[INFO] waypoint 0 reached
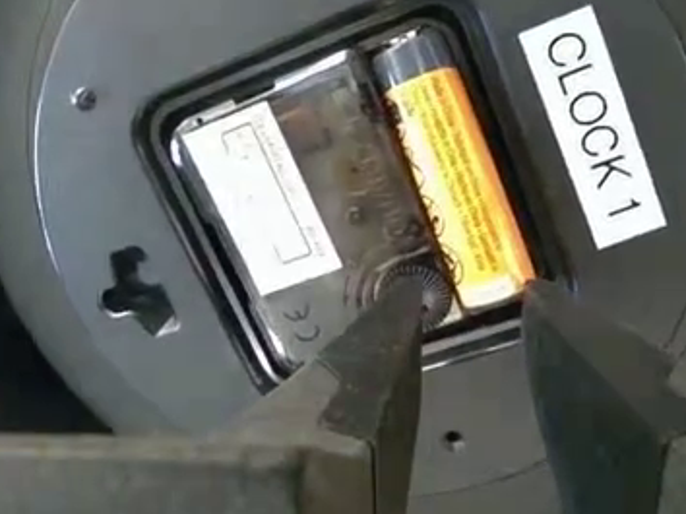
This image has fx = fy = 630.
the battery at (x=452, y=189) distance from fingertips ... 0.8 in
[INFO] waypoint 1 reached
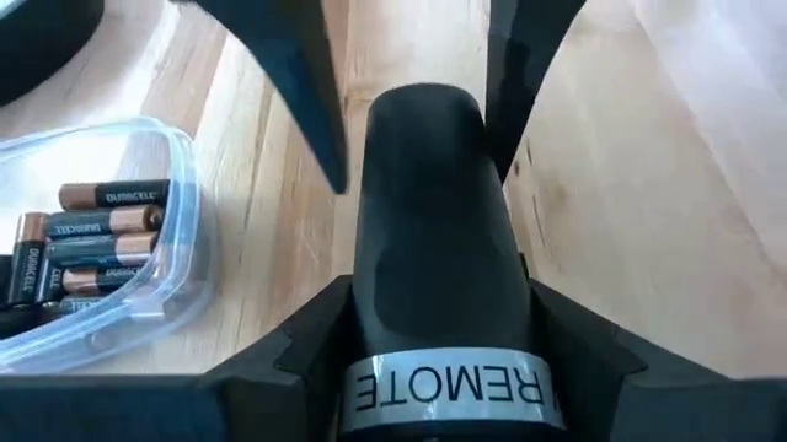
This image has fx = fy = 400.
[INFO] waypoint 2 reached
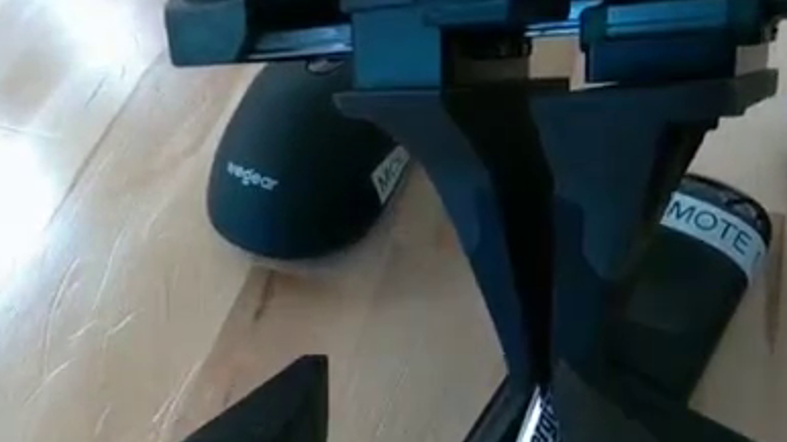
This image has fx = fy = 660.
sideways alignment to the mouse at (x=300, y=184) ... Left 1.4 in
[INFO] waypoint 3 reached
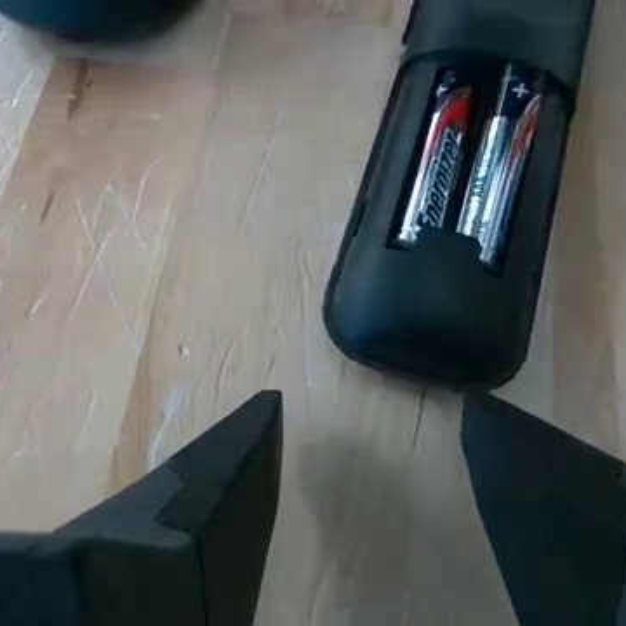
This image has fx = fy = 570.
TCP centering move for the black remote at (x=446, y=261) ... Right 0.6 in, up 1.1 in
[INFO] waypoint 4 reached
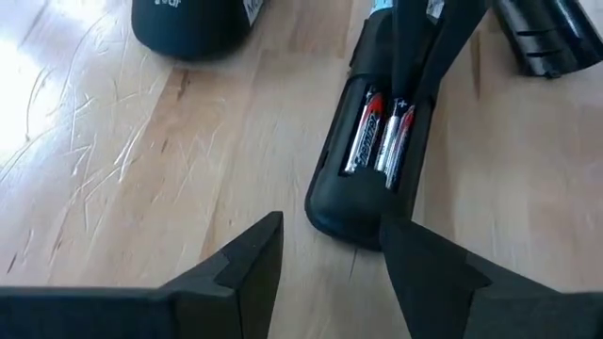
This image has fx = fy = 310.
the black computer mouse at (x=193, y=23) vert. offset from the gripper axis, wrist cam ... Up 2.9 in
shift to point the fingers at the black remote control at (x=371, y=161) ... Right 0.7 in, up 0.7 in
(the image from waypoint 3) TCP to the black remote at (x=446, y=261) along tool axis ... 0.5 in
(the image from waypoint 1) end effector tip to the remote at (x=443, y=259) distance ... 1.0 in
